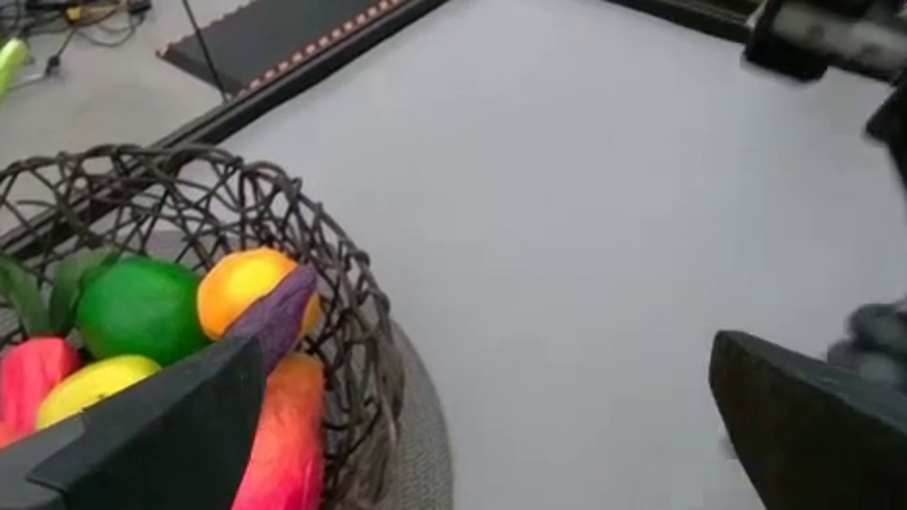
Query: With x increasing rightward, is the step dx from the image centre to the basket at pixel (x=181, y=203) positive?
Result: no
Query: To slide the basket at pixel (x=181, y=203) away from the centre of the photo, which side of it should you push on, right or left?
Result: right
